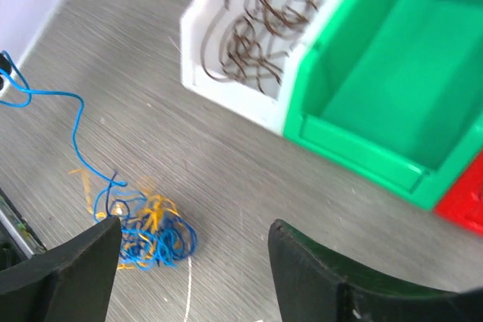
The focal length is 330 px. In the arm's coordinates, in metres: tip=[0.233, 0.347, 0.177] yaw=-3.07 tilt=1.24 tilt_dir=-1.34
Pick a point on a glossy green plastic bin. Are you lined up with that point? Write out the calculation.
Glossy green plastic bin: pixel (409, 85)
Going straight down, the gripper lands at: (271, 260)
Gap right in the image ≈ 0.128 m
Gap up in the image ≈ 0.134 m
Image right, in the arm's axes = (cos(yaw), sin(yaw)) = (cos(-3.07), sin(-3.07)) = (-0.997, -0.072)
Image up, in the arm's axes = (-sin(yaw), cos(yaw)) = (0.072, -0.997)
Move = gap right × image right + gap up × image up = 0.128 × (-0.997, -0.072) + 0.134 × (0.072, -0.997) = (-0.118, -0.143) m
Goal = tip + move = (0.233, 0.347) + (-0.118, -0.143) = (0.115, 0.204) m
Distance to move = √((-0.118)² + (-0.143)²) = 0.185 m
Lined up (within 0.02 m)? 0.185 ≥ 0.02, so no
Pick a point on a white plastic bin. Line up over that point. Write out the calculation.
White plastic bin: pixel (260, 106)
Going straight down, the gripper lands at: (271, 260)
Gap right in the image ≈ 0.010 m, ignoring height (the point only appears left of the landing spot because of the viewpoint)
Gap up in the image ≈ 0.125 m
Image right, in the arm's axes = (cos(yaw), sin(yaw)) = (cos(-3.07), sin(-3.07)) = (-0.997, -0.072)
Image up, in the arm's axes = (-sin(yaw), cos(yaw)) = (0.072, -0.997)
Move = gap right × image right + gap up × image up = 0.010 × (-0.997, -0.072) + 0.125 × (0.072, -0.997) = (-0.001, -0.125) m
Goal = tip + move = (0.233, 0.347) + (-0.001, -0.125) = (0.232, 0.222) m
Distance to move = √((-0.001)² + (-0.125)²) = 0.125 m
Already lined up (within 0.02 m)? 0.125 ≥ 0.02, so no
